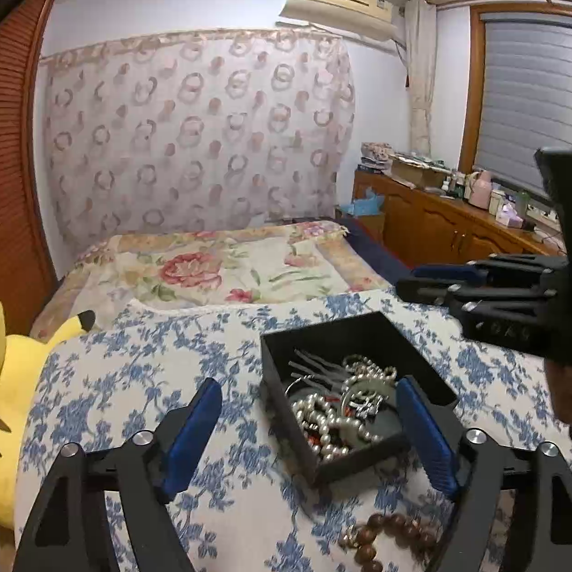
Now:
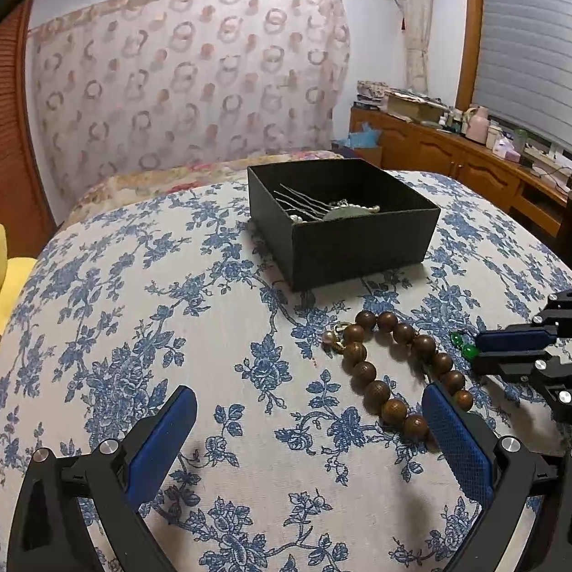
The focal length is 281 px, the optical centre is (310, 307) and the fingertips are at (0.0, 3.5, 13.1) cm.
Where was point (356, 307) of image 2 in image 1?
[369, 502]
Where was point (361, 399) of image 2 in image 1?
out of view
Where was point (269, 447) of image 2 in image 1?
out of view
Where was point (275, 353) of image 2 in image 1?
[298, 551]
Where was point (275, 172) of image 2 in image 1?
[290, 338]
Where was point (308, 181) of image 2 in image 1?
[323, 344]
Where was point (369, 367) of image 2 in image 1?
[377, 565]
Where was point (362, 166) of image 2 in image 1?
[377, 321]
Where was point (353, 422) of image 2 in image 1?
out of view
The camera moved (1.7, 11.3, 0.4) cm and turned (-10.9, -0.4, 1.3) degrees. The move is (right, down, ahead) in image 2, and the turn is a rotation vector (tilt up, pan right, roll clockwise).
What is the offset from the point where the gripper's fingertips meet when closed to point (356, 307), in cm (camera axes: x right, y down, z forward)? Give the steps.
Same point in image 1: (369, 502)
Lens distortion: too large to triangulate
Depth ≈ 19.7 cm
Right of the camera = (x - centre x) × depth / focal length = (356 - 310) × 19.7 / 281 = 3.2 cm
Down from the camera = (y - centre y) × depth / focal length = (307 - 307) × 19.7 / 281 = 0.0 cm
From the fingertips = (right, down, depth) - fingertips = (3.2, 0.0, 19.7) - (0.0, 3.5, 13.1) = (3.2, -3.5, 6.6) cm
Between the fingers? no
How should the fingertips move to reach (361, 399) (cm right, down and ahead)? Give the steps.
Same point in image 1: out of view, so can't triangulate
Depth ≈ 14.8 cm
Right of the camera ≈ 2.9 cm
Down from the camera ≈ 5.1 cm
From the fingertips = (right, down, depth) - fingertips = (2.9, 5.1, 14.8) - (0.0, 3.5, 13.1) = (2.9, 1.6, 1.7) cm
Between the fingers? no
